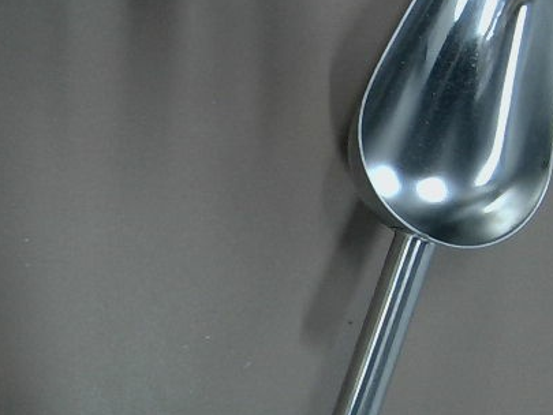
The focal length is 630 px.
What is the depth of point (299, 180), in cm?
31.5
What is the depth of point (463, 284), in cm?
33.4
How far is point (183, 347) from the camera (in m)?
0.317
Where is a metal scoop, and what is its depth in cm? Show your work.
Position in the image: (458, 119)
Edges: (352, 167), (502, 238)
Apparent size = sqrt((502 - 352)**2 + (238 - 167)**2) = 166 px
Physical size ~ 7.6 cm
Depth = focal length * physical size / apparent size = 630 * 7.6 / 166 = 28.8 cm
